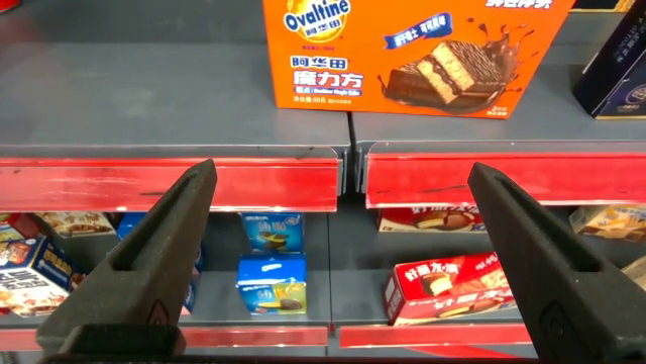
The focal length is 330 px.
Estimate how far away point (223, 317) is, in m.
0.542
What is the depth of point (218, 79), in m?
0.275
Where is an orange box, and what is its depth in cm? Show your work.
Position in the image: (404, 56)
Endpoints: (270, 59), (542, 59)
Apparent size = 542 − 270 = 272 px
Physical size ≈ 17.1 cm
Depth = focal length × physical size ÷ apparent size = 330 × 17.1 ÷ 272 = 20.7 cm
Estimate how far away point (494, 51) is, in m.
0.202
